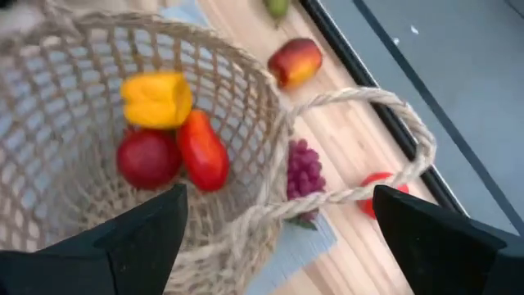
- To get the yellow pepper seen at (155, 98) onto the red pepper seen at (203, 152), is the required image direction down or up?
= down
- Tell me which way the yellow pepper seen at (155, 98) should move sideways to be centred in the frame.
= right
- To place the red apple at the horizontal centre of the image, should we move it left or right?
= right
